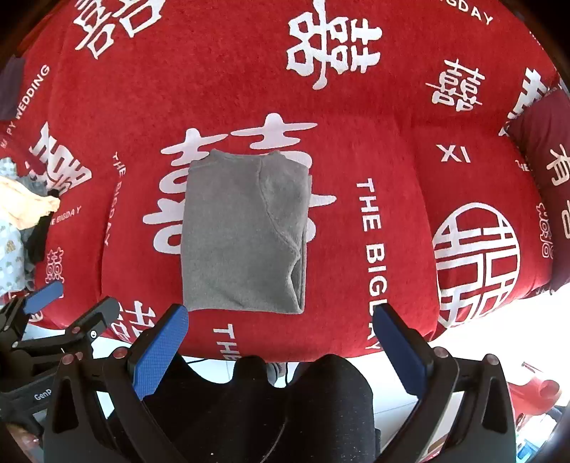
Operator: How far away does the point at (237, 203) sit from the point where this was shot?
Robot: That's 13.5 inches.
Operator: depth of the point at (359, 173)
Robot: About 15.3 inches from the camera.
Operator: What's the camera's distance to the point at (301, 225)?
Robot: The point at (301, 225) sits about 12.9 inches away.
